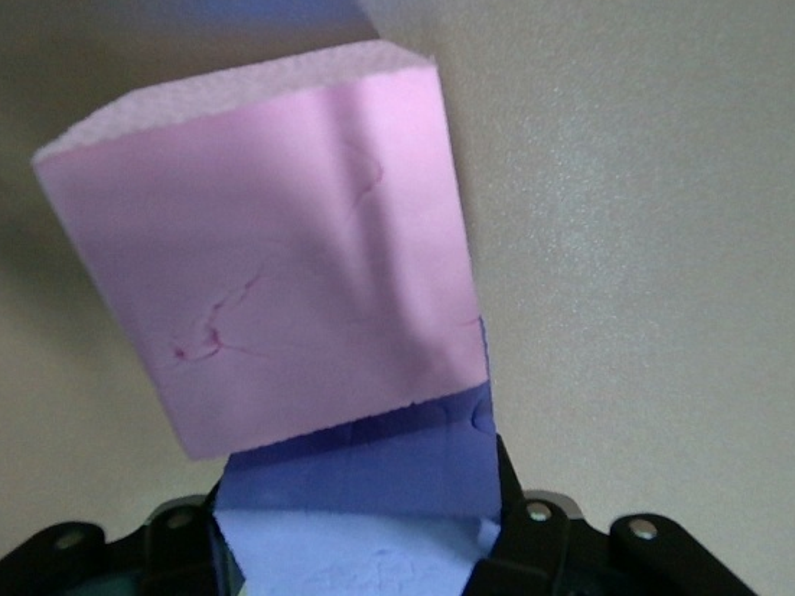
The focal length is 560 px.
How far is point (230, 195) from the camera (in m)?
0.087
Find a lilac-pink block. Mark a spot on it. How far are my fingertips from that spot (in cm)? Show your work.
Where the fingertips would meet: at (374, 455), depth ≈ 16.4 cm
Lilac-pink block: at (261, 217), depth ≈ 8.9 cm
Forward = object depth − fingertip depth = 8.9 − 16.4 = -7.5 cm
Right of the fingertips ≈ -1.3 cm
Down from the fingertips ≈ -6.5 cm
Distance = √(forward² + right² + down²) = √((-7.5)² + (-1.3)² + (-6.5)²) = 10.0 cm
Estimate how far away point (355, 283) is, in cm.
9.6
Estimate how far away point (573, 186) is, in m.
0.158
